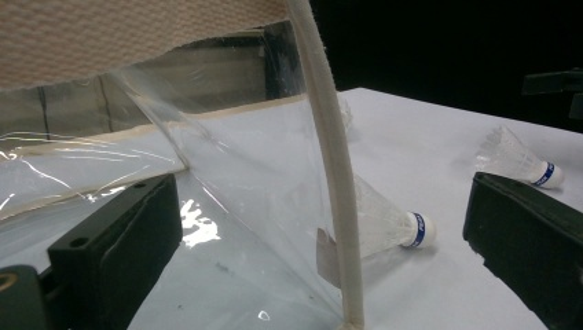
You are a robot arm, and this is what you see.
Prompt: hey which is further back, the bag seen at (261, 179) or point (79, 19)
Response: The bag seen at (261, 179)

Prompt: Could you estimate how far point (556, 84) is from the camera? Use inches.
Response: Approximately 13.7 in

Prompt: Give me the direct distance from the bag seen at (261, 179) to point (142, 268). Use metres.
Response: Approximately 0.248 m

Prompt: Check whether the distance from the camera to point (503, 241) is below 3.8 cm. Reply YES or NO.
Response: NO

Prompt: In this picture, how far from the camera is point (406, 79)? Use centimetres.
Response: Approximately 97.7 cm

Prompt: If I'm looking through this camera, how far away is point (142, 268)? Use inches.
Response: Approximately 2.7 in

